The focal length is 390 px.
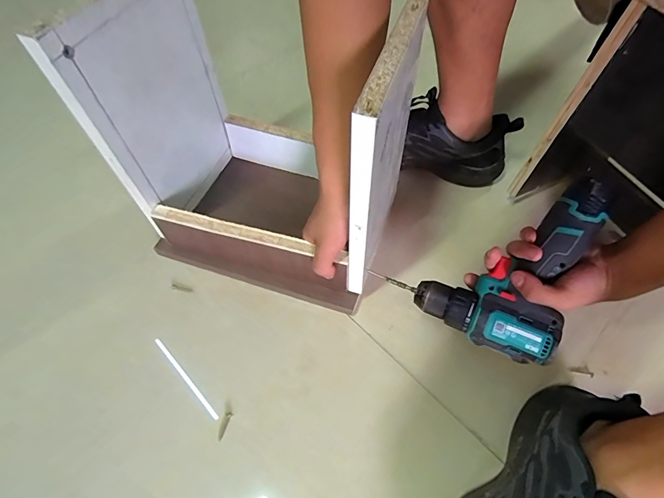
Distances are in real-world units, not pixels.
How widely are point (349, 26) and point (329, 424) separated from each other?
1.386 feet

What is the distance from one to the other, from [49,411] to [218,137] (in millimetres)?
402

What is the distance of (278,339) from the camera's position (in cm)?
51.0

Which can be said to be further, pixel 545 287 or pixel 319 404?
pixel 319 404

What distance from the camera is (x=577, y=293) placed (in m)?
0.364

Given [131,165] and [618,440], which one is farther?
[131,165]

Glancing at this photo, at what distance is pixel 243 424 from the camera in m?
0.459

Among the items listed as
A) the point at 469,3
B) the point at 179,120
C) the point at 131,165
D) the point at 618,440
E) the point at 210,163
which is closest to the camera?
the point at 618,440

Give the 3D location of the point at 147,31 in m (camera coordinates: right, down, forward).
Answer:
(-0.190, -0.227, 0.416)

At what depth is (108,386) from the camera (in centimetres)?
48.7

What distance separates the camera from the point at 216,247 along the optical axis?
0.531 meters

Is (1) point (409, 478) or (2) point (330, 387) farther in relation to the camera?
(2) point (330, 387)

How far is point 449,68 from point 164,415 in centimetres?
54.4

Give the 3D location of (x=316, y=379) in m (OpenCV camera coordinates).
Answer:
(-0.017, 0.160, 0.487)

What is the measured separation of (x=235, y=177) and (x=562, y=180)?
55.4 cm

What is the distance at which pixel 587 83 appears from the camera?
1.402 ft

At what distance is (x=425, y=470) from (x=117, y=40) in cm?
54.6

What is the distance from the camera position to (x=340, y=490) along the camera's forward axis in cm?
42.3

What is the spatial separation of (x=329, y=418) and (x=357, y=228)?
0.757 ft

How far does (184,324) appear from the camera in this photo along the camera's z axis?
523mm

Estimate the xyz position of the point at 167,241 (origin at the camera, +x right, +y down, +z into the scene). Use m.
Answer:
(-0.229, -0.012, 0.573)

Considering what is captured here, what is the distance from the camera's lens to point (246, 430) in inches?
17.93

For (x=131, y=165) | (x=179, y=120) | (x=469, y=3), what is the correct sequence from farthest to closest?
(x=179, y=120)
(x=131, y=165)
(x=469, y=3)
